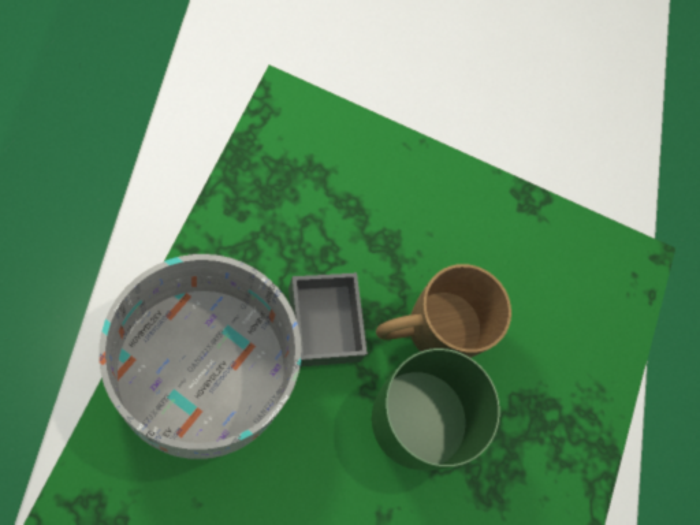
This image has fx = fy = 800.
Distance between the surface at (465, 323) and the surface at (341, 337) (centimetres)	12
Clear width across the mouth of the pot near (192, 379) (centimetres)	14
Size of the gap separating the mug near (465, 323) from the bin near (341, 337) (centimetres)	1
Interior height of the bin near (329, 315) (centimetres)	3
